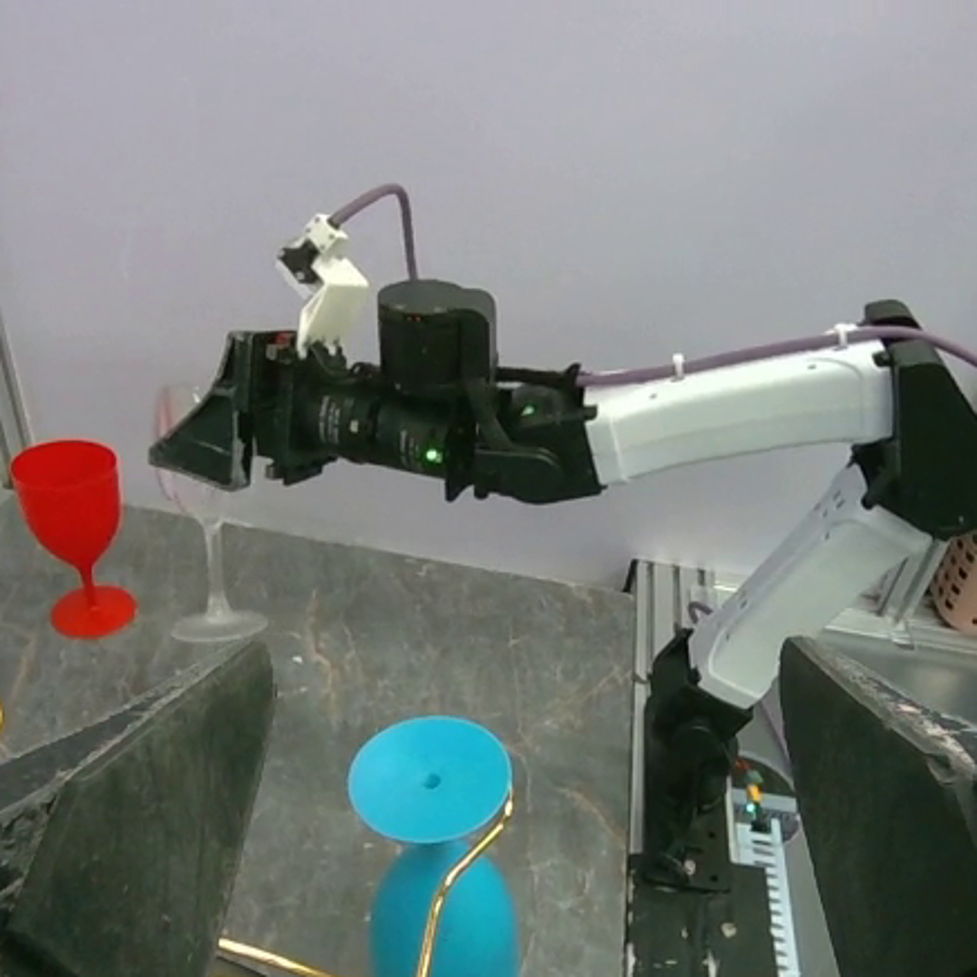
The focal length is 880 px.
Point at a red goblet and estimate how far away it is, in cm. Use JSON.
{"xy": [65, 479], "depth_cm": 77.6}
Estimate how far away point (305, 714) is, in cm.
76.9
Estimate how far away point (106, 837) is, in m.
0.090
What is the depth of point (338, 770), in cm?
72.7
